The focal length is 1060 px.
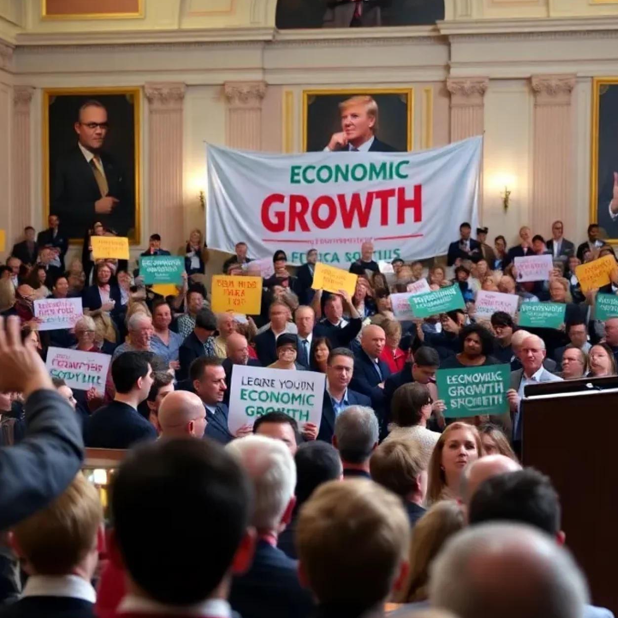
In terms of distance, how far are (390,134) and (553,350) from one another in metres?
8.78

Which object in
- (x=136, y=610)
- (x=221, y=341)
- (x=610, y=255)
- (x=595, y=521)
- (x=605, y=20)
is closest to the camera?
(x=136, y=610)

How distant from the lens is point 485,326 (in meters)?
8.65

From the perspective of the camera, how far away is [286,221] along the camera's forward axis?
672 inches

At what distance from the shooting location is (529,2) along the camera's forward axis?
57.9 feet

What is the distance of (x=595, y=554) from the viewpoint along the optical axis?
357 centimetres

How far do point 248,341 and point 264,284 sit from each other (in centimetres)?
477

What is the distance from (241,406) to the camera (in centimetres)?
642

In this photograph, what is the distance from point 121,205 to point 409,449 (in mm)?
15297

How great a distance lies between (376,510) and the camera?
2.09 m

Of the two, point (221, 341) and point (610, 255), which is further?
point (610, 255)

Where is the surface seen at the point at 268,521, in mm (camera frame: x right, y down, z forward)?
(-109, 573, 2876)

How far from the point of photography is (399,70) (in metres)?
18.0

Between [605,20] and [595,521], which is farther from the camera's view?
[605,20]

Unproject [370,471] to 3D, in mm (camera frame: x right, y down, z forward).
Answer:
(235, 622, 4075)

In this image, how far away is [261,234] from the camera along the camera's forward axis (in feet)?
56.4

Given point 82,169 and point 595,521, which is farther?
point 82,169

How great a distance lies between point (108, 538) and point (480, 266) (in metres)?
12.9

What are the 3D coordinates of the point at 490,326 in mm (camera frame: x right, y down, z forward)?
(1561, 154, 9114)

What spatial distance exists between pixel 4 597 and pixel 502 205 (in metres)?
15.4

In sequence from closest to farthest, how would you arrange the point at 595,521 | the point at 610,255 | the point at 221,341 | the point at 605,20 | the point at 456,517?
the point at 456,517, the point at 595,521, the point at 221,341, the point at 610,255, the point at 605,20

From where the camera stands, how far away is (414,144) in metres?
18.1

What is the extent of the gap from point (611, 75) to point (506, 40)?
182cm
